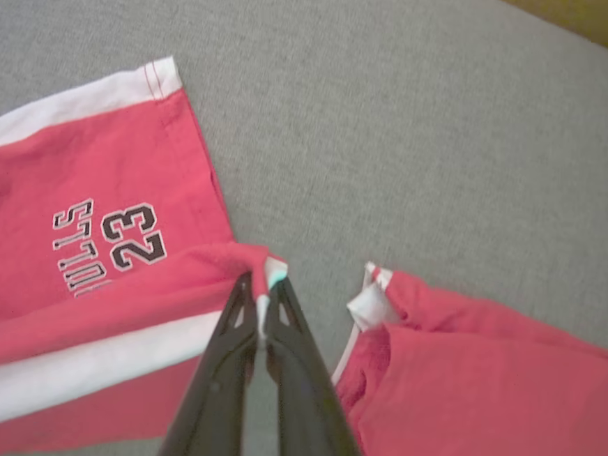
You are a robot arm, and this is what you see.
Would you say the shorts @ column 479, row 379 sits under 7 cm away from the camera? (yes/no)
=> No.
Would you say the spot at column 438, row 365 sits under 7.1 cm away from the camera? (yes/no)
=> No.
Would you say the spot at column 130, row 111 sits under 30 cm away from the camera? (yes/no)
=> Yes.
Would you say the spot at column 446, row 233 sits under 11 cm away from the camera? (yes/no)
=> No.
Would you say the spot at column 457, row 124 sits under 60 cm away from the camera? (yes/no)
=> Yes.
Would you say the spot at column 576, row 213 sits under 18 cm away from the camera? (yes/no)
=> No.
